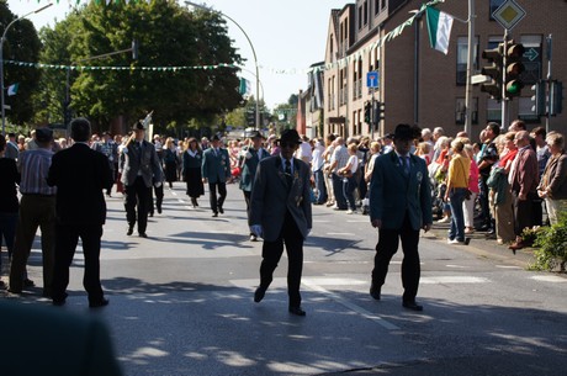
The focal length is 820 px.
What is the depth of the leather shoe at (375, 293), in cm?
830.0
